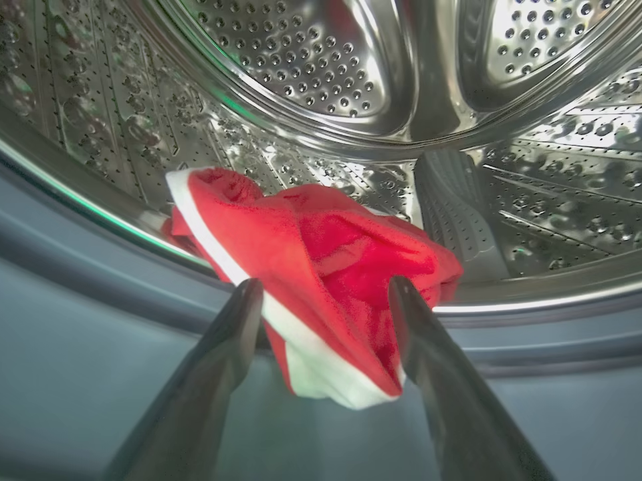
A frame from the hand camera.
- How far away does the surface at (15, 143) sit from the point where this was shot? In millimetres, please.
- Maybe 113 millimetres.
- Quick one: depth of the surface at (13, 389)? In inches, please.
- Looks like 3.8 inches.
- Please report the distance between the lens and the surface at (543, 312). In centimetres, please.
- Its depth is about 14.8 centimetres.
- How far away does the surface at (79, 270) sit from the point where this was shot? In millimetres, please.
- Close to 126 millimetres.
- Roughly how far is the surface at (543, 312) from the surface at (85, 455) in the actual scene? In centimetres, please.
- approx 18.5 centimetres
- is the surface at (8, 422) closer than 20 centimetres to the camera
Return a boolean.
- True
